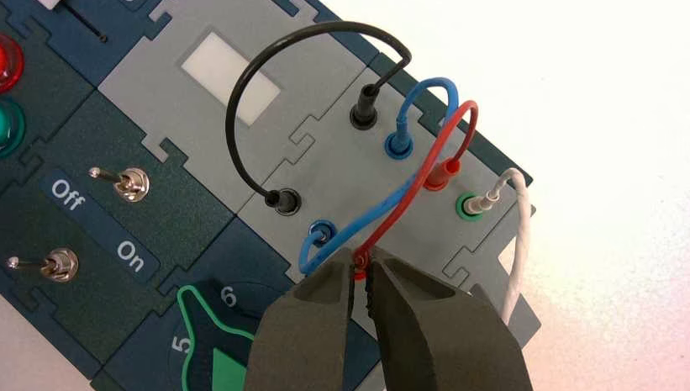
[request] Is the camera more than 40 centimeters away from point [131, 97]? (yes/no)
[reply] no
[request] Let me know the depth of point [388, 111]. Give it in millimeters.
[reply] 178 millimeters
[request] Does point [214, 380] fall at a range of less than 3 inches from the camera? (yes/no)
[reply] no
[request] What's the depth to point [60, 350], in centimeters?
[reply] 17.4 centimeters
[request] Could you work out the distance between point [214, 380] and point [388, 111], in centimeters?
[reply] 14.6 centimeters
